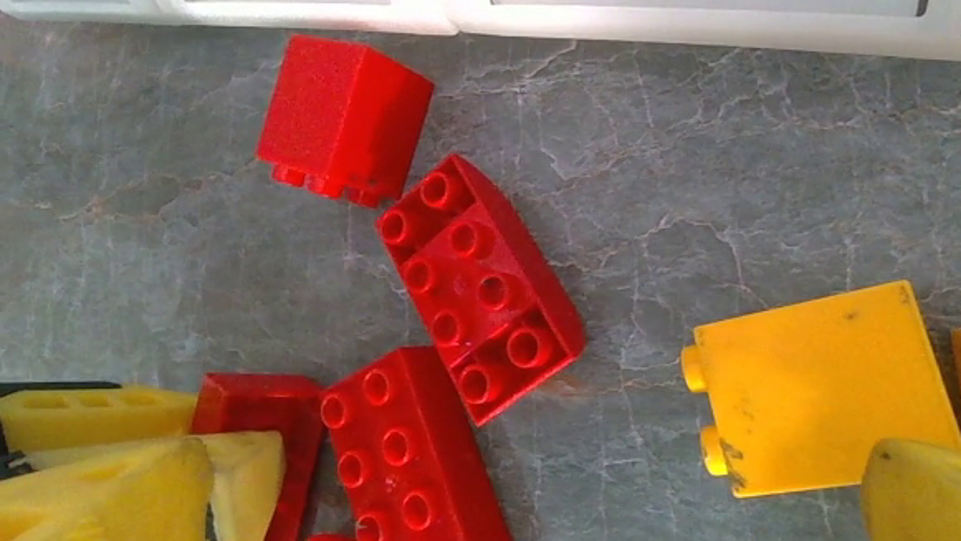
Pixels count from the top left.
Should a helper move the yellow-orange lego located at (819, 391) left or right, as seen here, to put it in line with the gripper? Left.
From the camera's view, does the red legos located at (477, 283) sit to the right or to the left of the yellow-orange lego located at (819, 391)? Left.
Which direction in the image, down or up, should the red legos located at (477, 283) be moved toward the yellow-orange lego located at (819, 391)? Down.
